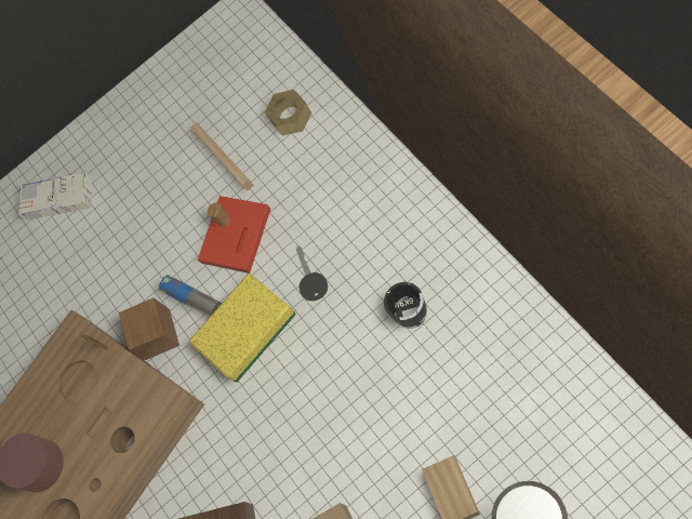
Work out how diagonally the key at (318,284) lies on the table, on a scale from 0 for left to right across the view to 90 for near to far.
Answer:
Approximately 79 degrees
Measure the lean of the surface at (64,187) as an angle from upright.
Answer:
Approximately 90 degrees
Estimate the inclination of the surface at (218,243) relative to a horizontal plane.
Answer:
Approximately 0 degrees
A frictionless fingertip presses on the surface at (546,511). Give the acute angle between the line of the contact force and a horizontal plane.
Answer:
Approximately 90 degrees
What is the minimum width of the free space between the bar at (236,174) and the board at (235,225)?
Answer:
Approximately 1.4 cm
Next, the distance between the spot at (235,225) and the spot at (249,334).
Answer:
Approximately 12.1 cm
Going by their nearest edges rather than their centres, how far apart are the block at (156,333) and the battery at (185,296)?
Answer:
Approximately 1.1 cm
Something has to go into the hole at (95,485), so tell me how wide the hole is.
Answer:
Approximately 1.2 cm
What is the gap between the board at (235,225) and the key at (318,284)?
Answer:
Approximately 4.0 cm
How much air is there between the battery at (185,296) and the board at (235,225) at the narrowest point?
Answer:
Approximately 2.6 cm
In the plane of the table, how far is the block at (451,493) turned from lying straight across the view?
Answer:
Approximately 69 degrees
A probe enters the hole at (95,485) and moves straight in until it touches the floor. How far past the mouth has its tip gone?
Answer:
Approximately 0.8 cm
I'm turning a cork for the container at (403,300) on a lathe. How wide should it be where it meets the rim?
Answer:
Approximately 3.1 cm
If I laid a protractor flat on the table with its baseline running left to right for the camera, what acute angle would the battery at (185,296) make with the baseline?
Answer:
Approximately 30 degrees
